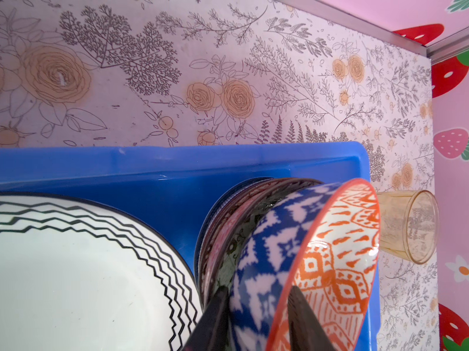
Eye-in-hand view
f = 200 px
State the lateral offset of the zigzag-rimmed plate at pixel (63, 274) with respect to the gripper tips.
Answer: Probably 133 millimetres left.
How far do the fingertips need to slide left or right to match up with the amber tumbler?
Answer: It comes to 174 millimetres right.
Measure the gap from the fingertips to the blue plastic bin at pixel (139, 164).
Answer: Looks like 80 millimetres.
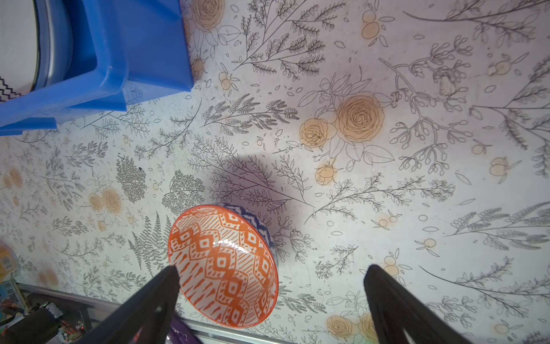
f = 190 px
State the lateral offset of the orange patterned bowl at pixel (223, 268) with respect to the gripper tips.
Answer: Probably 55 millimetres left.
